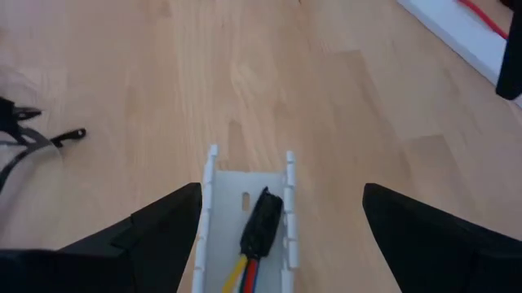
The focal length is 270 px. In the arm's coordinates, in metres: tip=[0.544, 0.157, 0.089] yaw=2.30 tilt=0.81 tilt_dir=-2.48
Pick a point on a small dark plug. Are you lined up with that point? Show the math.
Small dark plug: at (263, 220)
Going straight down, the gripper lands at: (272, 223)
Offset right in the picture ~ -0.006 m
Offset up in the picture ~ 0.002 m
Picture right, in the arm's axes = (cos(yaw), sin(yaw)) = (cos(2.30), sin(2.30)) = (-0.666, 0.746)
Picture up, in the arm's axes = (-sin(yaw), cos(yaw)) = (-0.746, -0.666)
Move = offset right * picture right + offset up * picture up = -0.006 * (-0.666, 0.746) + 0.002 * (-0.746, -0.666) = (0.003, -0.006) m
New position = tip + move = (0.544, 0.157) + (0.003, -0.006) = (0.547, 0.151) m
Distance to move = sqrt(0.003**2 + (-0.006)**2) = 0.007 m
Lined up (within 0.02 m)? 0.007 < 0.02, so yes
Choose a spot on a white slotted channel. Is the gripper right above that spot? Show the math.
White slotted channel: at (247, 183)
Going straight down, the gripper lands at: (272, 223)
Offset right in the picture ~ -0.017 m
Offset up in the picture ~ 0.029 m
Picture right, in the arm's axes = (cos(yaw), sin(yaw)) = (cos(2.30), sin(2.30)) = (-0.666, 0.746)
Picture up, in the arm's axes = (-sin(yaw), cos(yaw)) = (-0.746, -0.666)
Move = offset right * picture right + offset up * picture up = -0.017 * (-0.666, 0.746) + 0.029 * (-0.746, -0.666) = (-0.010, -0.032) m
New position = tip + move = (0.544, 0.157) + (-0.010, -0.032) = (0.534, 0.125) m
Distance to move = sqrt((-0.010)**2 + (-0.032)**2) = 0.034 m
Lined up (within 0.02 m)? 0.034 >= 0.02, so no
